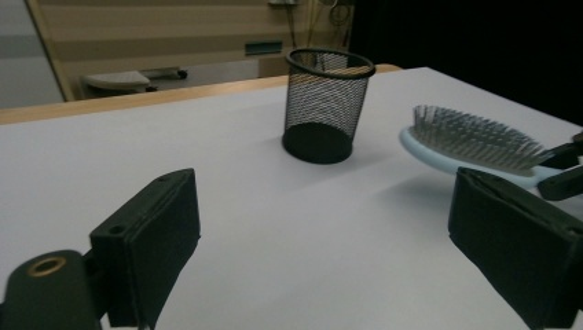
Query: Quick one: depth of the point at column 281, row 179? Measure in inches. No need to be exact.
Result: 12 inches
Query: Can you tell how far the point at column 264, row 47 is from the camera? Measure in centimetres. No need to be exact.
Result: 157 centimetres
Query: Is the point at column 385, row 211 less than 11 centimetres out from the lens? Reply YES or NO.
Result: NO
